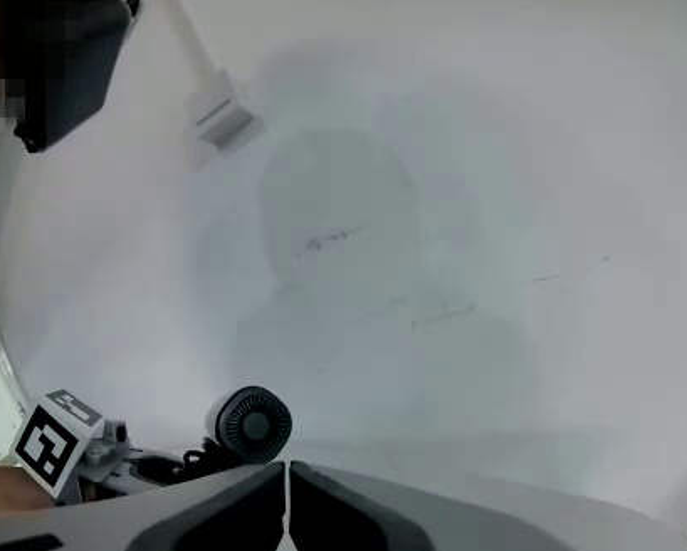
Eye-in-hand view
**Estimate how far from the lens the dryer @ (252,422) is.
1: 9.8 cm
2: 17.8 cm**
2

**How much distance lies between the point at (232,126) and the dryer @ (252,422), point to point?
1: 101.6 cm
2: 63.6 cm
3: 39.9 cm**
3

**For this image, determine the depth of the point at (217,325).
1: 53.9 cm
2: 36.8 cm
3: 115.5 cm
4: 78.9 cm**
2

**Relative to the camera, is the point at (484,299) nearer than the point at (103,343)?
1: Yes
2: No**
1

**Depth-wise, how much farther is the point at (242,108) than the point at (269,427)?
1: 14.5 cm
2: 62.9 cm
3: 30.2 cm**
1

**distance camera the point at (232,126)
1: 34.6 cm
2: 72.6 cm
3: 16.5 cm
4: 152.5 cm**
1

